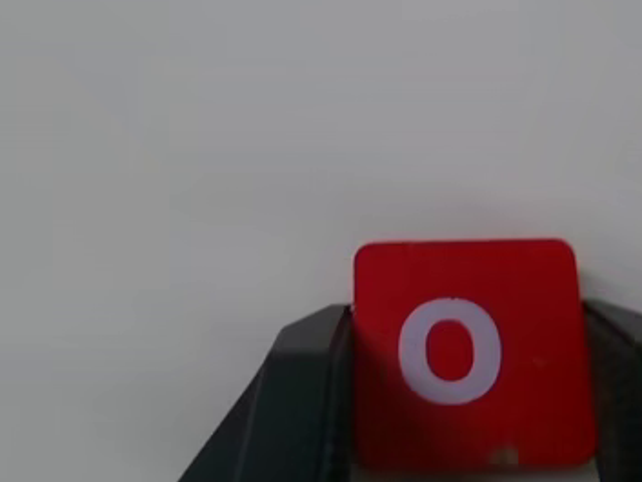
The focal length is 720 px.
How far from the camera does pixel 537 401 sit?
88 millimetres

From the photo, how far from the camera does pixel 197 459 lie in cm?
6.9

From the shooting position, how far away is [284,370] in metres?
0.075

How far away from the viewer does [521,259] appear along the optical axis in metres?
0.093

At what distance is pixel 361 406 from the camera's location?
0.090 meters

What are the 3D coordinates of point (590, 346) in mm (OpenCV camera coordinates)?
(34, 13, 87)

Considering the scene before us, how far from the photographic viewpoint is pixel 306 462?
0.065m

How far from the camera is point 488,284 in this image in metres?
0.092

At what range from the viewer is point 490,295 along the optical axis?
0.092 meters

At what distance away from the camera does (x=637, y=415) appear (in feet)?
0.233

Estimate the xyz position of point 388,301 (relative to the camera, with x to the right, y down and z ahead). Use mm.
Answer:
(9, 8, 93)

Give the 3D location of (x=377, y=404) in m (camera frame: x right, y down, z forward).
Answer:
(0.007, 0.021, 0.090)
